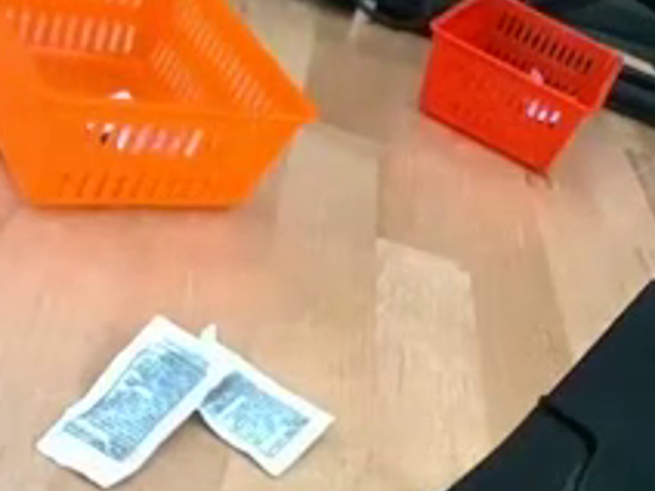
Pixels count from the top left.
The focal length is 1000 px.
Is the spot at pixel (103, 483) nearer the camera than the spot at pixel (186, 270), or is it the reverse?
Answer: the spot at pixel (103, 483)
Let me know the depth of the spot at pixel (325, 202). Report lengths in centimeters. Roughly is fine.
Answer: approximately 51 centimeters
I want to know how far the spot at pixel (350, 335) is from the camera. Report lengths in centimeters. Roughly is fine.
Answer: approximately 42 centimeters
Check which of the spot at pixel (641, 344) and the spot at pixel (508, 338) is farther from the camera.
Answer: the spot at pixel (508, 338)
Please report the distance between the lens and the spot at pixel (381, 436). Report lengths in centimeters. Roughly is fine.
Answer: approximately 38 centimeters
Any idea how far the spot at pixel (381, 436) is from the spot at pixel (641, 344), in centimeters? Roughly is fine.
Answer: approximately 30 centimeters
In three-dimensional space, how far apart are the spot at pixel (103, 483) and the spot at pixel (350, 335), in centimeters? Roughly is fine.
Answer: approximately 13 centimeters
